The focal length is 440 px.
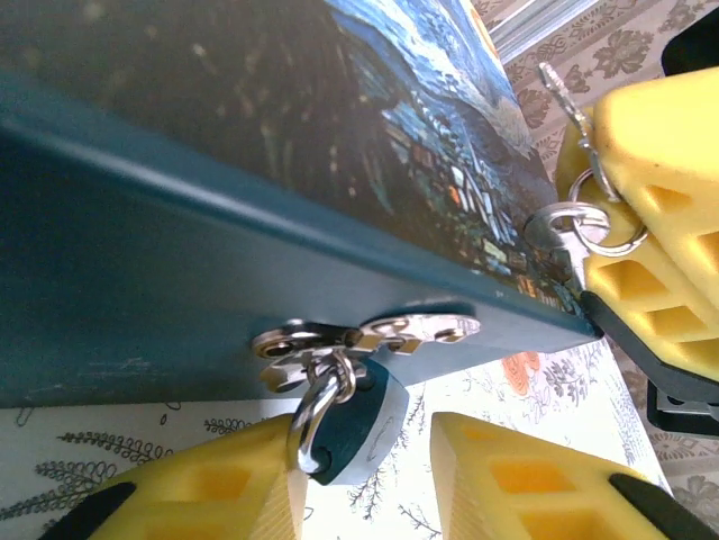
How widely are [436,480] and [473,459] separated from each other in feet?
0.080

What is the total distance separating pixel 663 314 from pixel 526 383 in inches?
7.39

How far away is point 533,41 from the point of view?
66.1cm

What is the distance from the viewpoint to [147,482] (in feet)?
0.212

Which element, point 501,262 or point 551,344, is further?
point 551,344

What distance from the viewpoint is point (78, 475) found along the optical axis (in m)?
0.077

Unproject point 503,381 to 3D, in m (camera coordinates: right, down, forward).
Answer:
(0.077, 0.061, 0.240)

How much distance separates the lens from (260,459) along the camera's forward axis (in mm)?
71

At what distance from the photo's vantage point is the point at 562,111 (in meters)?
0.638

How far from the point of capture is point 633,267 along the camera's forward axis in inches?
3.49

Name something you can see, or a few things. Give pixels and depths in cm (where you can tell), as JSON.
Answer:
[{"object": "key blade", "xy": [558, 89]}, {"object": "tiny teal padlock", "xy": [362, 425], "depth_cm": 8.4}, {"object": "key ring", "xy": [584, 225]}, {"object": "hasp", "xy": [371, 335], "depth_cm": 6.6}]

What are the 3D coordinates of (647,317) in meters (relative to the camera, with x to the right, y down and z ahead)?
(0.060, 0.010, 0.092)

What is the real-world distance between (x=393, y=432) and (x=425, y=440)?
76 millimetres

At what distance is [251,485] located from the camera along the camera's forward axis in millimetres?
64

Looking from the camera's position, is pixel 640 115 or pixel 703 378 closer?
pixel 640 115

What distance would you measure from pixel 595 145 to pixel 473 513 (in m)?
0.060

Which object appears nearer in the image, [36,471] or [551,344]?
[36,471]

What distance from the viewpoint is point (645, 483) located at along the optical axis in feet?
0.205
